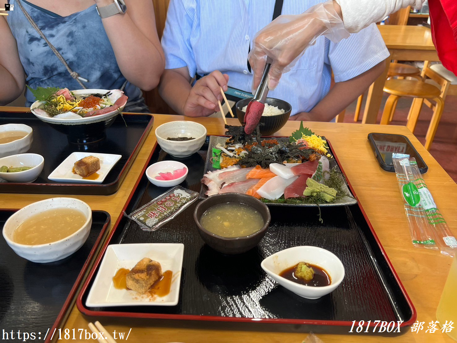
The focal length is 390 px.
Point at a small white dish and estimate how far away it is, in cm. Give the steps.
Location: (128, 262)
Endpoints: (88, 293), (183, 255)
Span in pixels = √((183 − 88)² + (293 − 255)²) = 102 px
Physical span ≈ 11.8 cm
Distance from the camera = focal length × physical span / span in pixels = 390 × 11.8 / 102 = 45.1 cm
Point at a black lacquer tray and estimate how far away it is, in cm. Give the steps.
Location: (246, 275)
Endpoints: (104, 247), (403, 288)
Span in pixels = √((403 − 104)² + (288 − 247)²) = 302 px
Physical span ≈ 36.5 cm
Distance from the camera = focal length × physical span / span in pixels = 390 × 36.5 / 302 = 47.1 cm
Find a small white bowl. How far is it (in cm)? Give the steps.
Location: (307, 257)
Endpoints: (261, 263), (343, 275)
Span in pixels = √((343 − 261)² + (275 − 263)²) = 83 px
Physical span ≈ 9.8 cm
Distance from the camera = focal length × physical span / span in pixels = 390 × 9.8 / 83 = 46.0 cm
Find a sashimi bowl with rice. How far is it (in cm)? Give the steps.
Location: (78, 110)
Endpoints: (30, 107), (119, 113)
Span in pixels = √((119 − 30)² + (113 − 107)²) = 89 px
Physical span ≈ 16.9 cm
Distance from the camera = focal length × physical span / span in pixels = 390 × 16.9 / 89 = 74.1 cm
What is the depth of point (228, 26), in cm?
95.5
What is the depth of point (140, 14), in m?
0.89
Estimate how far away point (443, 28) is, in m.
0.60
